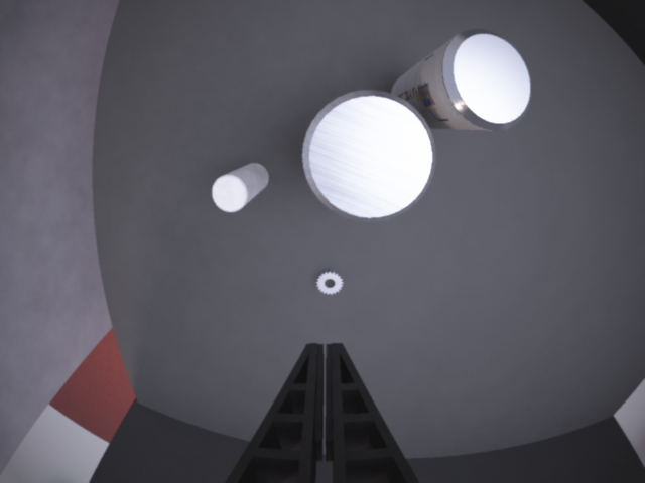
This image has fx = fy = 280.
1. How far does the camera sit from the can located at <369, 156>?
It's about 141 millimeters away.
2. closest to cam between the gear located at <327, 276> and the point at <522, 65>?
The point at <522, 65> is in front.
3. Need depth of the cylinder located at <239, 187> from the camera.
Approximately 189 millimeters.
